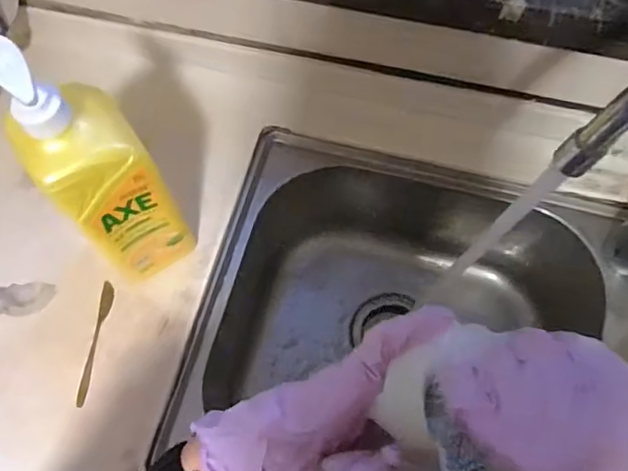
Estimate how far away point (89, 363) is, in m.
0.56
